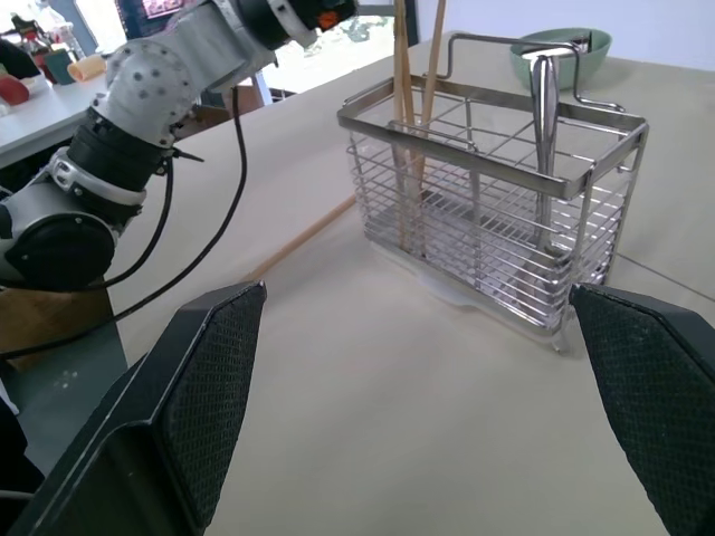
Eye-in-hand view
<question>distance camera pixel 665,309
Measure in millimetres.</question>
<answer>77</answer>
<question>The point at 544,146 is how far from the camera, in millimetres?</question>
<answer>277</answer>
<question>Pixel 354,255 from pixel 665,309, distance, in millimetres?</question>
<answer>361</answer>
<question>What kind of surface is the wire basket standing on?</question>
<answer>A plain, pale tabletop</answer>
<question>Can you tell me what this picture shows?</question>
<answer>A wire basket holding wooden sticks and a shiny metal utensil stands on a table in front of a gripper's two dark jaws, with a robot arm off to the left.</answer>
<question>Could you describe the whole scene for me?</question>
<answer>Two dark, textured gripper jaws frame a pale tabletop with a metal wire basket on it, which holds wooden sticks and a shiny metal utensil. Another wooden stick lies on the table, and a green bowl sits behind the basket. On the left is a grey and black robot arm with dangling black cables, with a cluttered white surface behind it.</answer>
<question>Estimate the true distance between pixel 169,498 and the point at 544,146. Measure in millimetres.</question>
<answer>283</answer>
